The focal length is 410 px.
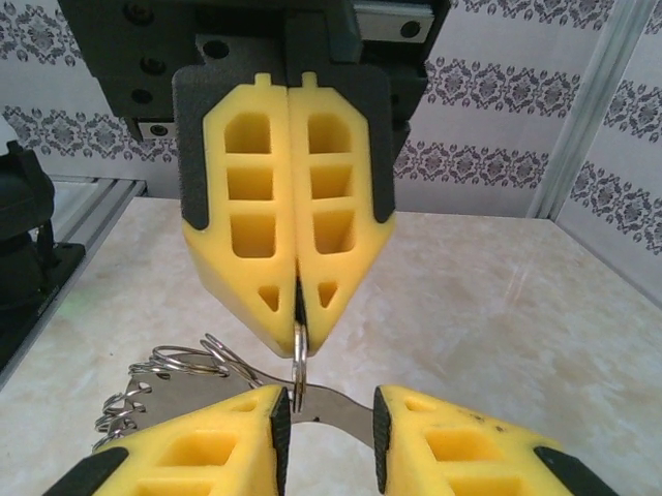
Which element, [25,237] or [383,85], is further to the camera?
[25,237]

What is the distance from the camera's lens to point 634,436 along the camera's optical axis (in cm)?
34.3

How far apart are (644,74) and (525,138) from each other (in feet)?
0.591

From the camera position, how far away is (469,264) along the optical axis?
561 mm

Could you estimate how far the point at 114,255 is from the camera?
478 millimetres

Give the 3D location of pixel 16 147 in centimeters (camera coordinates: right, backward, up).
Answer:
(-25.7, -32.8, 8.6)

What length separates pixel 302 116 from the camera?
0.318 feet

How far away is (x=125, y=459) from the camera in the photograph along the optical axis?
0.061 metres

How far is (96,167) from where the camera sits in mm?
645

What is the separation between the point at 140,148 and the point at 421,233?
1.511 feet

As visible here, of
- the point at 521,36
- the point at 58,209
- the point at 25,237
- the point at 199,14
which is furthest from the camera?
the point at 521,36

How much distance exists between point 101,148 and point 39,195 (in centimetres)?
32.7

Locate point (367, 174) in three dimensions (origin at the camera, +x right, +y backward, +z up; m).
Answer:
(0.009, -0.100, 0.019)

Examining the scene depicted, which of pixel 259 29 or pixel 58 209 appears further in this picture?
pixel 58 209

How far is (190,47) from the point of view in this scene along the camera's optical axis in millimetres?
108

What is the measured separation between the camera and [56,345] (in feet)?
1.154

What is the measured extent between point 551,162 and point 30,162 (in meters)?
0.776

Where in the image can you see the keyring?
(297, 378)
